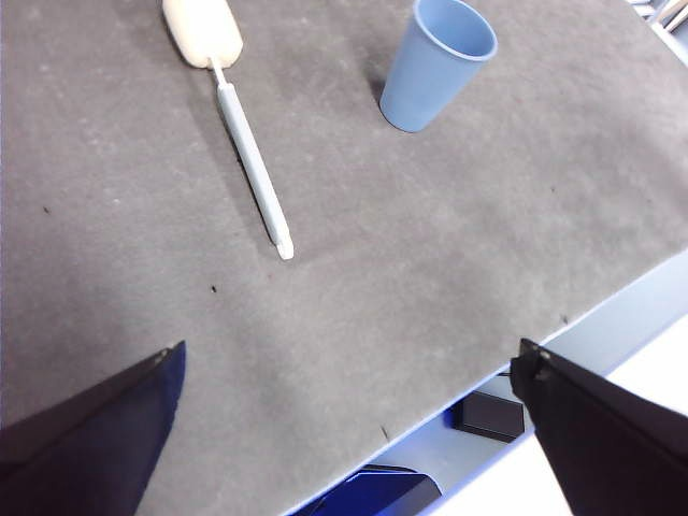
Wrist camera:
(1) From the camera's view, which side of the slim pale-grey handle should I push, left or right, to slide it toward the cup?
[A] left
[B] right
Solution: [A]
(2) Suppose the cup was the goal and the gripper had been traveling to the right as the camera sees it. Has it stopped short or overshot?
[A] overshot
[B] stopped short
Solution: [B]
(3) Which is safer from a crop that removes the top part of the photo, the cup or the slim pale-grey handle?
[A] the cup
[B] the slim pale-grey handle
Solution: [B]
